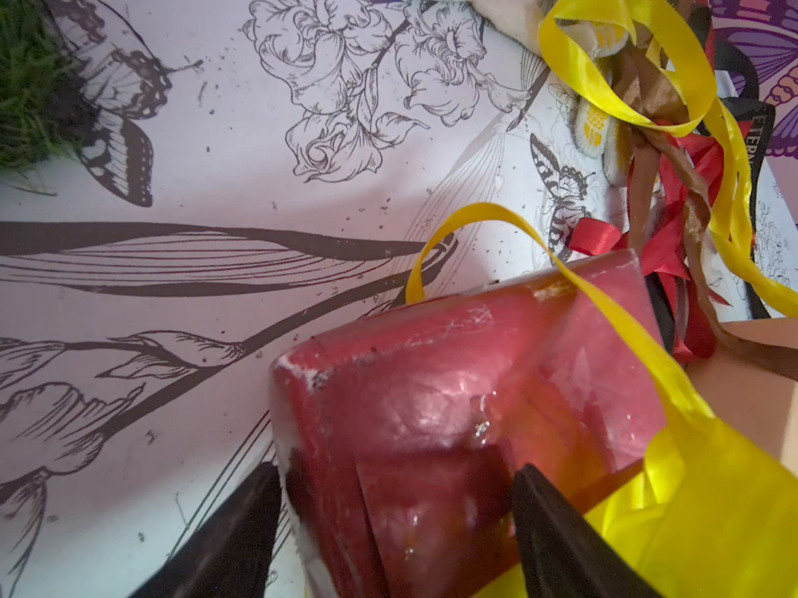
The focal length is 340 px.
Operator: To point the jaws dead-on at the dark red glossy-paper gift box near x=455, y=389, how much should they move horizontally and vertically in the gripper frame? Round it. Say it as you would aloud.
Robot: One centimetre right and three centimetres up.
